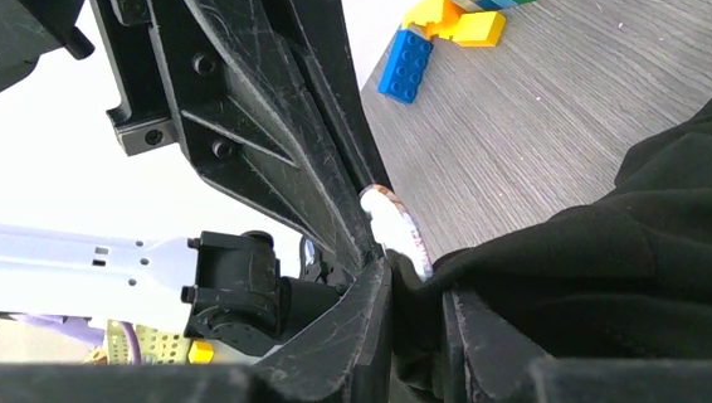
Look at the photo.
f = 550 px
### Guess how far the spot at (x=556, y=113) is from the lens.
36.0 centimeters.

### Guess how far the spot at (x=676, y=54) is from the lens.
29.0 centimeters.

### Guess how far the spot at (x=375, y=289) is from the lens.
12.1 centimeters.

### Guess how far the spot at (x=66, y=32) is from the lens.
24.1 centimeters.

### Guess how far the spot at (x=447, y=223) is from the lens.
43.3 centimeters.

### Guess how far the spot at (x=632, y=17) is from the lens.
32.6 centimeters.

